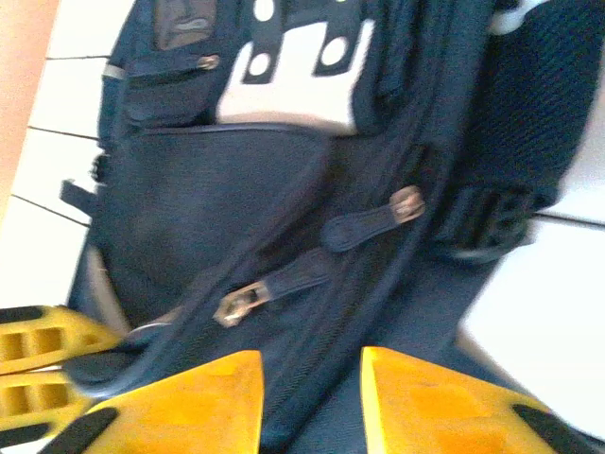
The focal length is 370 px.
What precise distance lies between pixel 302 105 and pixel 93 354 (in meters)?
0.158

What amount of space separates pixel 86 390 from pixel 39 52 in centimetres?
61.9

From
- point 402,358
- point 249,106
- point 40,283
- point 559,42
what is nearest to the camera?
point 402,358

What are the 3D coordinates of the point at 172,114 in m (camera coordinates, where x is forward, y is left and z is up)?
(0.279, 0.097, 0.087)

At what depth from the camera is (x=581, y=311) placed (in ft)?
0.599

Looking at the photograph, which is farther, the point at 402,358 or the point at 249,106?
the point at 249,106

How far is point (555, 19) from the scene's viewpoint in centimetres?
15.4

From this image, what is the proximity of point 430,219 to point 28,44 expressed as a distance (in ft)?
2.190

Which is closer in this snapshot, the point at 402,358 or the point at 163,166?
the point at 402,358

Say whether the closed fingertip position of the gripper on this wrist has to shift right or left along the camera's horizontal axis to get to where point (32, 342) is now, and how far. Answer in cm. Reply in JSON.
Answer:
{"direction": "left", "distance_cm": 11.4}

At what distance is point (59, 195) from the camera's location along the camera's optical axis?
18.45 inches

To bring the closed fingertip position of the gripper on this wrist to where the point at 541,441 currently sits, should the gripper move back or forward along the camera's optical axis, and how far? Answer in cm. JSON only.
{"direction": "back", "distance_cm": 4.0}

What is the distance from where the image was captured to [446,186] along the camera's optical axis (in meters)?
0.168

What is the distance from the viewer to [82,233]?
0.431 metres

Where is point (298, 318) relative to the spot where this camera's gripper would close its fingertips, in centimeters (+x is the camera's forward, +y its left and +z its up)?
(5.8, 0.4, -0.1)

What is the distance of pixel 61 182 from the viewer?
0.470 meters

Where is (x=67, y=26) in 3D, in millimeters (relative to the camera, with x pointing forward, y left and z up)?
(513, 326, 283)

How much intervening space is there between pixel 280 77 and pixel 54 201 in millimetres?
405

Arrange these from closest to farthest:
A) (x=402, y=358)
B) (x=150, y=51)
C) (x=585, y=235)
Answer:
(x=402, y=358), (x=585, y=235), (x=150, y=51)

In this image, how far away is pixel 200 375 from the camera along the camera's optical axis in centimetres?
7.5

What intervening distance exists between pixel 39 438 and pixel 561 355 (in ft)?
0.777

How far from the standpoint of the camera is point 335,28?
7.70 inches

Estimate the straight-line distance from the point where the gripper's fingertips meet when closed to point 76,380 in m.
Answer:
0.116

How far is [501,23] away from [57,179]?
0.513 m

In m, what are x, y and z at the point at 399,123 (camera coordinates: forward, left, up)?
(0.173, -0.045, 0.050)

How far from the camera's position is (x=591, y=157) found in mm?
188

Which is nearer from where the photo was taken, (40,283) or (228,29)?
(228,29)
